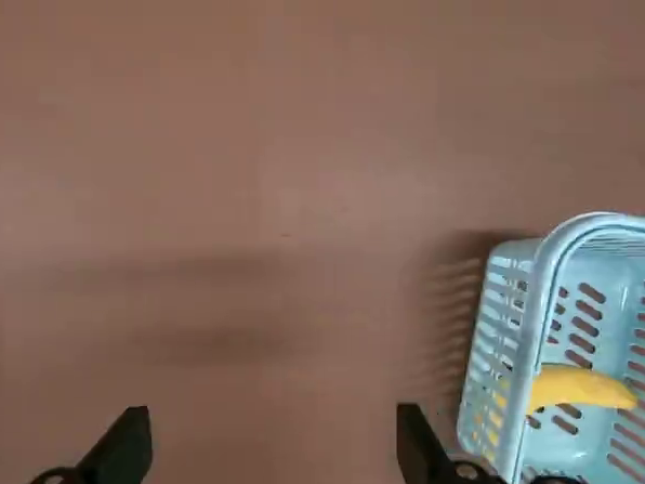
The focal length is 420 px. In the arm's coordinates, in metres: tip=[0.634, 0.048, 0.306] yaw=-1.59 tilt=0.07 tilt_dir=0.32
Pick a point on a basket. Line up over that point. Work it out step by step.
Basket: at (566, 313)
Going straight down, the gripper lands at: (299, 296)
Offset right in the image ≈ 0.281 m
Offset up in the image ≈ -0.021 m
Image right, in the arm's axes = (cos(yaw), sin(yaw)) = (cos(-1.59), sin(-1.59)) = (-0.019, -1.000)
Image up, in the arm's axes = (-sin(yaw), cos(yaw)) = (1.000, -0.019)
Move = offset right · image right + offset up · image up = 0.281 · (-0.019, -1.000) + (-0.021) · (1.000, -0.019) = (-0.026, -0.281) m
Target = tip + move = (0.634, 0.048) + (-0.026, -0.281) = (0.608, -0.233) m
Length of the move = √((-0.026)² + (-0.281)²) = 0.282 m
Lined up before moving (within 0.02 m)? 0.282 ≥ 0.02, so no
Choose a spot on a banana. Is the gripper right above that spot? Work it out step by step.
Banana: at (560, 383)
Going straight down, the gripper lands at: (299, 296)
Offset right in the image ≈ 0.251 m
Offset up in the image ≈ -0.080 m
Image right, in the arm's axes = (cos(yaw), sin(yaw)) = (cos(-1.59), sin(-1.59)) = (-0.019, -1.000)
Image up, in the arm's axes = (-sin(yaw), cos(yaw)) = (1.000, -0.019)
Move = offset right · image right + offset up · image up = 0.251 · (-0.019, -1.000) + (-0.080) · (1.000, -0.019) = (-0.085, -0.249) m
Target = tip + move = (0.634, 0.048) + (-0.085, -0.249) = (0.549, -0.201) m
Length of the move = √((-0.085)² + (-0.249)²) = 0.263 m
Lined up (within 0.02 m)? 0.263 ≥ 0.02, so no
